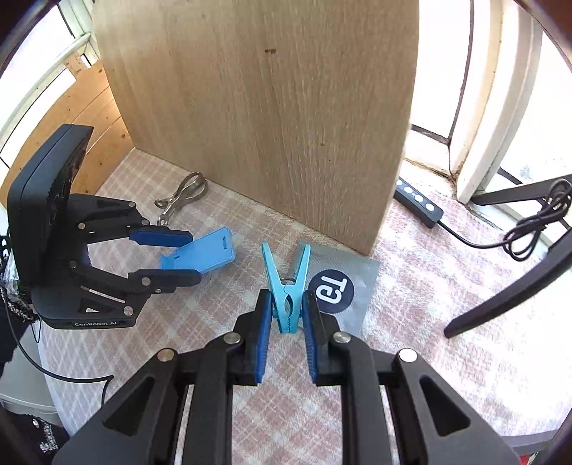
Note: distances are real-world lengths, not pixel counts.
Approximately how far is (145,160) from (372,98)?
0.425 meters

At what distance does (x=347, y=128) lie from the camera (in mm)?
120

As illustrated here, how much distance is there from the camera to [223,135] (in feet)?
0.644

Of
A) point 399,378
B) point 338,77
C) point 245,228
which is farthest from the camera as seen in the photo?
point 245,228

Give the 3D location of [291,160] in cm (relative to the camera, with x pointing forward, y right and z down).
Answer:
(16.9, 0.4, -6.2)

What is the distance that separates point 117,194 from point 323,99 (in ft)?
1.360

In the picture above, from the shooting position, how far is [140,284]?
4.52 inches

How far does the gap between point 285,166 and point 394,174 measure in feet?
0.297

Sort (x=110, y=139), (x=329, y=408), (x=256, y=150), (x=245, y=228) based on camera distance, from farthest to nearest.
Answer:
(x=110, y=139) → (x=245, y=228) → (x=256, y=150) → (x=329, y=408)

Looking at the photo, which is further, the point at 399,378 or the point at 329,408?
the point at 329,408

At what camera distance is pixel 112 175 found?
38.2 cm

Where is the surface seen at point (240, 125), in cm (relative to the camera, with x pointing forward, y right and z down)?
(17.3, -4.1, -9.9)

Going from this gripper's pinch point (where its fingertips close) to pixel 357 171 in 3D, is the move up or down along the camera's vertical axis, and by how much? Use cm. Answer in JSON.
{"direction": "up", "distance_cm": 8.1}

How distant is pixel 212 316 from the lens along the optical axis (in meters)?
0.180

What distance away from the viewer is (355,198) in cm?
15.7

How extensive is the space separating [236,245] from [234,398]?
0.466 feet

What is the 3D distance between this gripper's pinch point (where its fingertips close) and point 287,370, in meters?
0.067

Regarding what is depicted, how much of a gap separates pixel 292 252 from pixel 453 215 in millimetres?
164

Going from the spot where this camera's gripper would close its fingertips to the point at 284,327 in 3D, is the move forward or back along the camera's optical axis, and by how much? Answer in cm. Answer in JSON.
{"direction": "back", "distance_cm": 2.3}

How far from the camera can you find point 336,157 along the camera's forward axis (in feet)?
0.466

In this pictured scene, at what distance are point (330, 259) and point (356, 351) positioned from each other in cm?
11.3

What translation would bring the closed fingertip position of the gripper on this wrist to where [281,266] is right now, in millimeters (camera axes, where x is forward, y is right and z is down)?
(60, -5, -12)

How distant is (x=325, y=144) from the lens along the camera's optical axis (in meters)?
0.139

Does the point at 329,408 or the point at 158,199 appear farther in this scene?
the point at 158,199

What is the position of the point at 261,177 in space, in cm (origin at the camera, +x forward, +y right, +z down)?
(20.8, -2.4, -5.8)

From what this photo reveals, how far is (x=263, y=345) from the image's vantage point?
7.8 centimetres
